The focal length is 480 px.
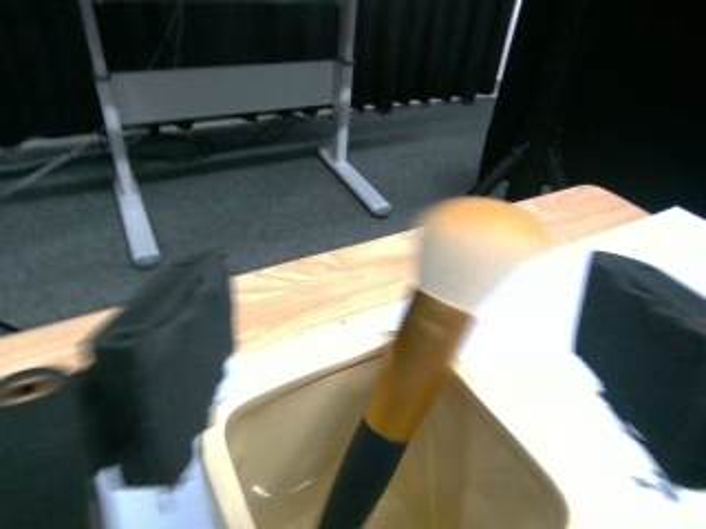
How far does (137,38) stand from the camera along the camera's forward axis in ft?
5.201

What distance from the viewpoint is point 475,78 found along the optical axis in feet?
8.234

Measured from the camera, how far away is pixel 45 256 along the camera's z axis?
52.04 inches

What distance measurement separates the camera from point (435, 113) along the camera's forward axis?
2384 millimetres

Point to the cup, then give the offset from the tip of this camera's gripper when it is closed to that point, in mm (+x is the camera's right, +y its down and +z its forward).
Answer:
(223, 446), offset (-45, 40, 12)

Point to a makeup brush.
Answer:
[422, 349]

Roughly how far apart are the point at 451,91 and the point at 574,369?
2.419m

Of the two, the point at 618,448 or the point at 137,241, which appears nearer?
the point at 618,448

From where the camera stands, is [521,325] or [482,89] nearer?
[521,325]

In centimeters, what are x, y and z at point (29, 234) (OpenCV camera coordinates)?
(-93.6, -8.6, 139.6)

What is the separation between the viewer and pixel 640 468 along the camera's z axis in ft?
0.826

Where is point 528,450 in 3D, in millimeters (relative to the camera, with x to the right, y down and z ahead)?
(48, 51, 130)

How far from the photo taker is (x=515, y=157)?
4.578 feet

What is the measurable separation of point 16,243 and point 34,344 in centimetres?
128.5

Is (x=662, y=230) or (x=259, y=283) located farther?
(x=662, y=230)

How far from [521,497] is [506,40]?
8.972ft

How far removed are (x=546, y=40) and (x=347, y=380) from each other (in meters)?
1.333

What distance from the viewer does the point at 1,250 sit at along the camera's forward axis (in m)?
1.329

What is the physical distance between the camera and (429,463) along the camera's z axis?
181mm
